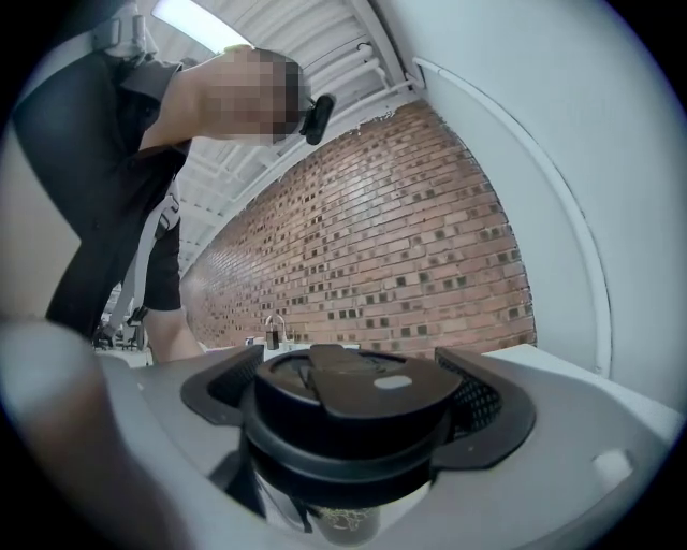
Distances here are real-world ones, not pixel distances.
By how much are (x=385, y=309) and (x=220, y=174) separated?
2267 millimetres

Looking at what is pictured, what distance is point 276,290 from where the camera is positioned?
1.217 metres

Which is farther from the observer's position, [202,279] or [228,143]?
[202,279]

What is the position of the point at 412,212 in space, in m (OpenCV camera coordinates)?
(0.343, -0.297, 0.787)

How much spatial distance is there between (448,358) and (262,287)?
148.2 centimetres

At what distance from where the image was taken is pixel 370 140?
1021mm

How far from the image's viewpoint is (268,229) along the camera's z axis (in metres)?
1.437

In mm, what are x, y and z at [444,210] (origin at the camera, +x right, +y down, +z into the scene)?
(483, -291, 704)

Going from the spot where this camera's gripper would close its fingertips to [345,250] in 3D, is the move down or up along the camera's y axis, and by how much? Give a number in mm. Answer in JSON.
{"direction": "up", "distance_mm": 162}

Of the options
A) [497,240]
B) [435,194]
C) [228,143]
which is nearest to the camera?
[497,240]

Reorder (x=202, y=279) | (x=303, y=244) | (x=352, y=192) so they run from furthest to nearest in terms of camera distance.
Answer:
1. (x=202, y=279)
2. (x=303, y=244)
3. (x=352, y=192)

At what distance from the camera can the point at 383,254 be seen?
2.727 ft

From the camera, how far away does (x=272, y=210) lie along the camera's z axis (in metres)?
1.476

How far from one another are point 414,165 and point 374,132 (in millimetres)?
524

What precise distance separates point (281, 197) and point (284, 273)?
2.567ft

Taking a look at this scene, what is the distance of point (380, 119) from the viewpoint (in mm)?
1021

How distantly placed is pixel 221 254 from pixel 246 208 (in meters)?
0.795

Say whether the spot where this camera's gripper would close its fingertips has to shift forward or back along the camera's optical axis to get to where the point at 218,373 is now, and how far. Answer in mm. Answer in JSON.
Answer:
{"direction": "back", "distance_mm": 51}

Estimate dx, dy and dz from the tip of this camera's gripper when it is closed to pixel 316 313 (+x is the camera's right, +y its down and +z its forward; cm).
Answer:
(-18.4, 22.1, 87.7)

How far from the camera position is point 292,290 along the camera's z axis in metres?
1.123

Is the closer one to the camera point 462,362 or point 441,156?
point 462,362

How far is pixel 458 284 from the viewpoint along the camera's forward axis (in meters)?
0.627

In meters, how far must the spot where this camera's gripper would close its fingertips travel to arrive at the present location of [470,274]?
0.742

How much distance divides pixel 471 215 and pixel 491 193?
16.5 cm

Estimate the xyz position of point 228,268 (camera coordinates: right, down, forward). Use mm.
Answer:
(-1523, -15, 1816)

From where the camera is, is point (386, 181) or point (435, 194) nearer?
point (435, 194)

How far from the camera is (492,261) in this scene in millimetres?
566
